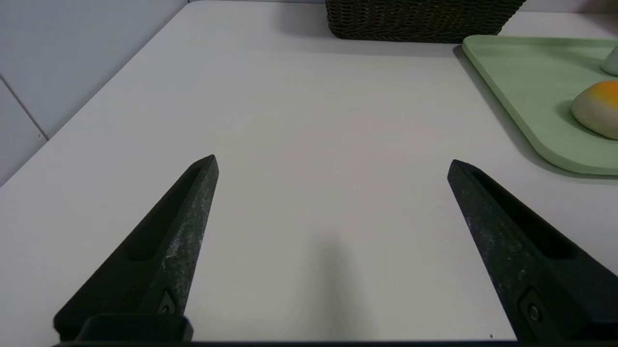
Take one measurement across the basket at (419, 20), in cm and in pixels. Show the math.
True size ≈ 23.5 cm
Edge pixels: (328, 21), (506, 21)
Size in the image = 506 - 328 = 178 px
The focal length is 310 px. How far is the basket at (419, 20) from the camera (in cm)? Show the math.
Depth = focal length · true size / size in the image = 310 · 23.5 / 178 = 40.9 cm
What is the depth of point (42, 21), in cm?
26.1
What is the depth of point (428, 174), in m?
0.25
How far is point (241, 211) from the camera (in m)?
0.22
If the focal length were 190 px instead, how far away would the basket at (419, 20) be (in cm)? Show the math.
Depth = focal length · true size / size in the image = 190 · 23.5 / 178 = 25.1 cm
